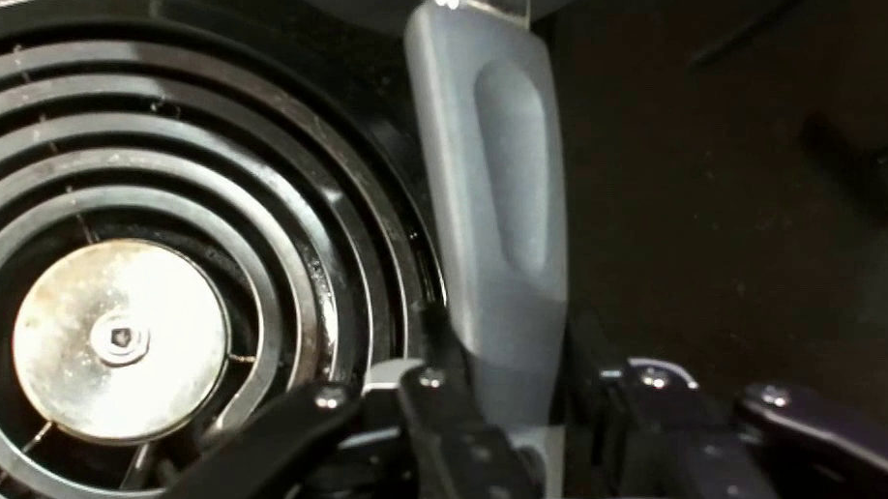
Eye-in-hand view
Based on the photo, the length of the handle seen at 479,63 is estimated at 0.094 meters.
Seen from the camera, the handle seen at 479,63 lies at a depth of 0.158 meters.
